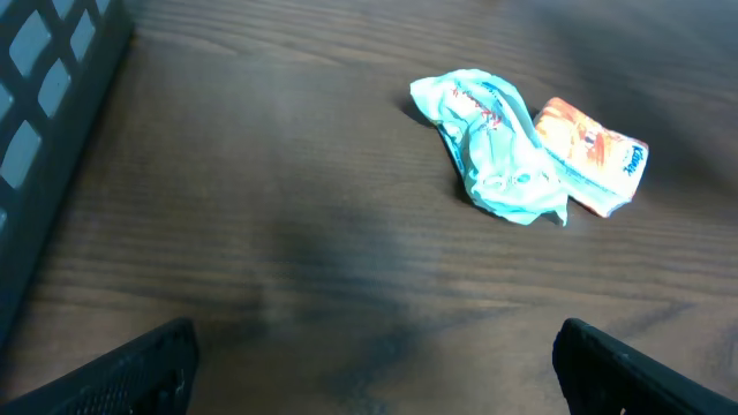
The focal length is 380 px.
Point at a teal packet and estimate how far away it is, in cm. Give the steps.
Pixel: (469, 103)
Edge pixels: (452, 71), (536, 217)
Apparent size = √((536 − 452)² + (217 − 71)²) = 168 px
Physical size ≈ 10.3 cm
Distance from the camera = focal length × physical size ÷ apparent size = 380 × 10.3 ÷ 168 = 23.3 cm
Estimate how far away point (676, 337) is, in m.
0.21
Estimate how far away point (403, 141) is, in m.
0.25
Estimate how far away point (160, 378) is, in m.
0.08
